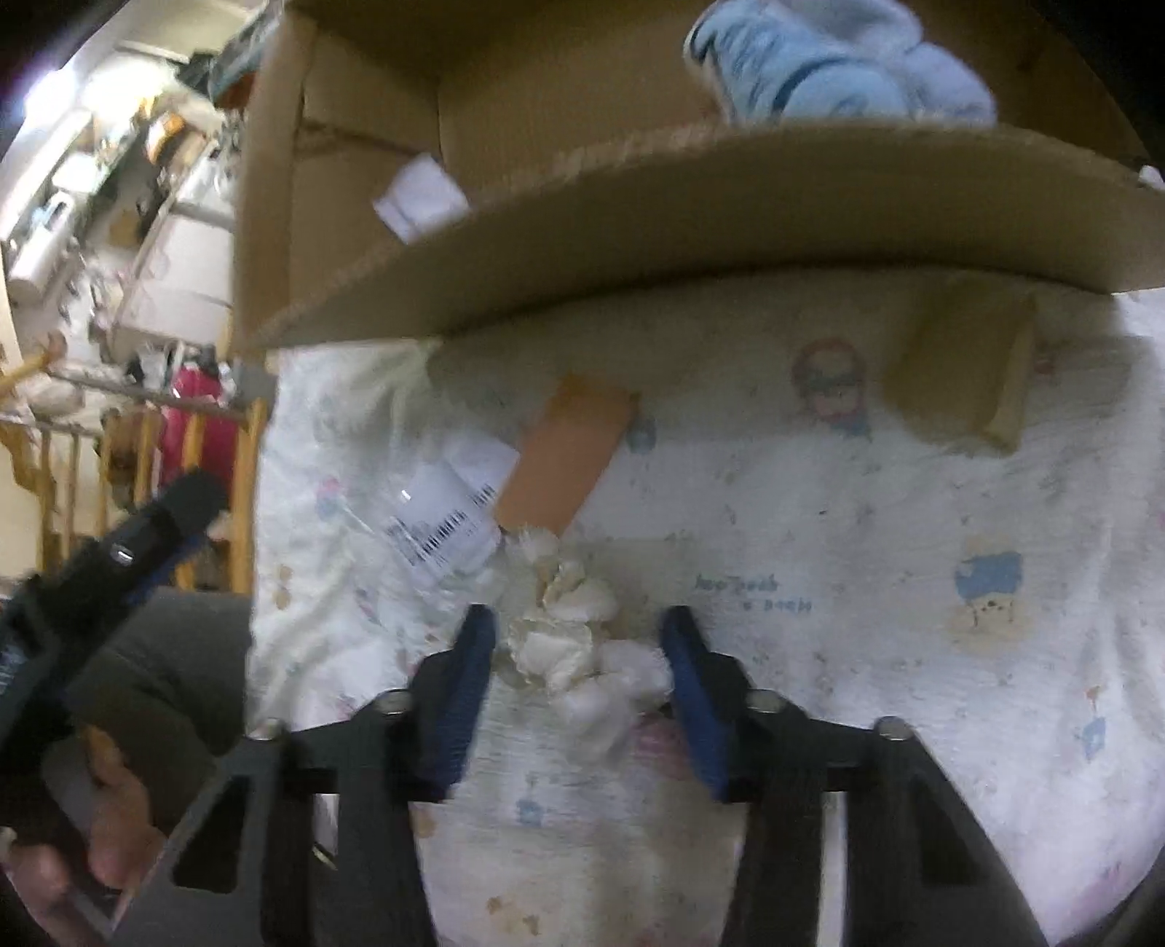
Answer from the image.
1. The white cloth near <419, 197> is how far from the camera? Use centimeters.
13.8
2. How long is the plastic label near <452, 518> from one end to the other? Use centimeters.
5.6
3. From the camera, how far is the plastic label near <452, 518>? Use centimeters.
14.4
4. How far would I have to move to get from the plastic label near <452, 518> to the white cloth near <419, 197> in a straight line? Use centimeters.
12.7
